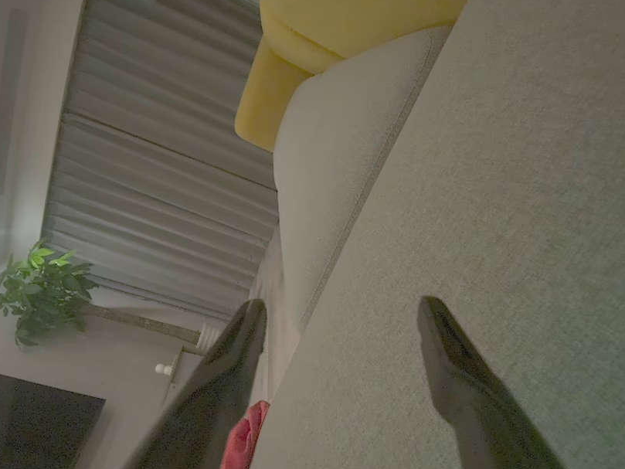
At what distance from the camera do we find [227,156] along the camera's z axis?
3869mm

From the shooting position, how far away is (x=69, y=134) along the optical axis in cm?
366.3

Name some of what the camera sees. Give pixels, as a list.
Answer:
- garment [236,458]

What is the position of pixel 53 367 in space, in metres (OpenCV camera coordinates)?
(-2.012, 1.033, 2.946)

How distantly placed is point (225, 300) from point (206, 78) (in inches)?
88.91

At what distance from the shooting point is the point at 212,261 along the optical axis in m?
4.196

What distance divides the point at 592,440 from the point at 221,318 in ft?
14.852

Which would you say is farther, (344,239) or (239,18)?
(239,18)

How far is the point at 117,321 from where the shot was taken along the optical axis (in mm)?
3612

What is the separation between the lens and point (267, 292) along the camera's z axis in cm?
316.5

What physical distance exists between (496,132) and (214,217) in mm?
3975

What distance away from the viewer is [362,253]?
0.363 m

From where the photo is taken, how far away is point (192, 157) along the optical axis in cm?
384.1

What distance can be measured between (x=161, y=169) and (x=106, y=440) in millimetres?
2417

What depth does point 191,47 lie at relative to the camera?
3.561 meters

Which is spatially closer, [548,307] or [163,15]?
[548,307]

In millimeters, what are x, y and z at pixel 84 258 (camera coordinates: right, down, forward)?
(-2339, 255, 4037)

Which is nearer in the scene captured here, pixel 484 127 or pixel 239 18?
pixel 484 127
